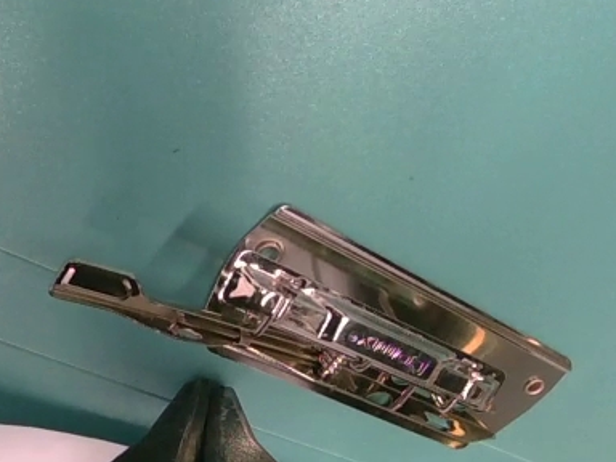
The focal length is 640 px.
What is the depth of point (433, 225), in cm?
14.1
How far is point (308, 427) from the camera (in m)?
0.165
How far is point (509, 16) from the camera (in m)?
0.117
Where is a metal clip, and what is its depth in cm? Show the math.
Location: (307, 307)
Edge pixels: (291, 379), (344, 238)
Size in the image = sqrt((344 - 291)^2 + (379 - 238)^2) = 151 px
True size: about 3.6 cm
Distance from the camera = focal length * true size / size in the image = 640 * 3.6 / 151 = 15.3 cm
